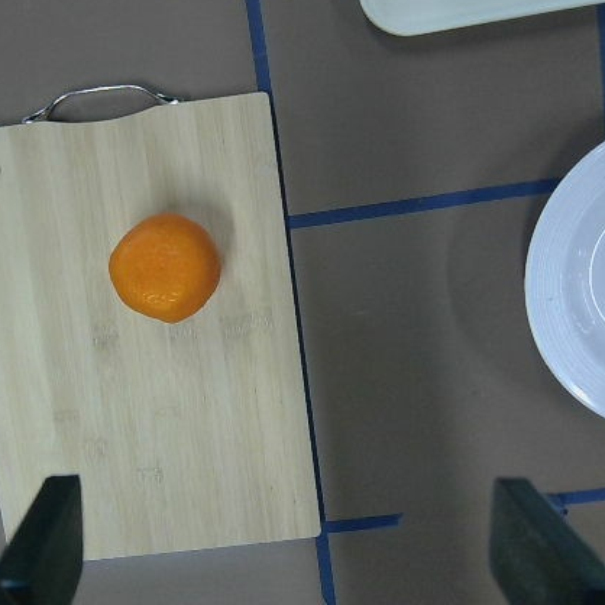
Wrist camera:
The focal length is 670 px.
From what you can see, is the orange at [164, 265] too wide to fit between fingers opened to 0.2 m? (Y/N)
N
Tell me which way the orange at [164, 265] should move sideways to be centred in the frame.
right
